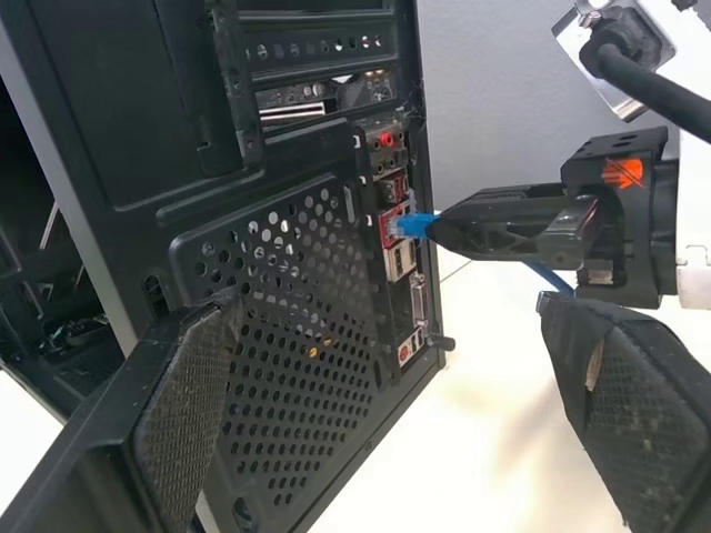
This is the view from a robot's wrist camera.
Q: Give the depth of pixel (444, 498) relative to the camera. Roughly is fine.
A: The depth is 9 inches.
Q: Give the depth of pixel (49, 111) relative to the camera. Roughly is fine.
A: The depth is 5 inches.
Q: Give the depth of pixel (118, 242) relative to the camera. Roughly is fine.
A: The depth is 5 inches.
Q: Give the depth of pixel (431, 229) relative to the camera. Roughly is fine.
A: The depth is 9 inches.
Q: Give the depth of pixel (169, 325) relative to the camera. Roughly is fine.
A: The depth is 3 inches.
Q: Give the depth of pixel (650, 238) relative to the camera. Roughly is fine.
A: The depth is 6 inches.
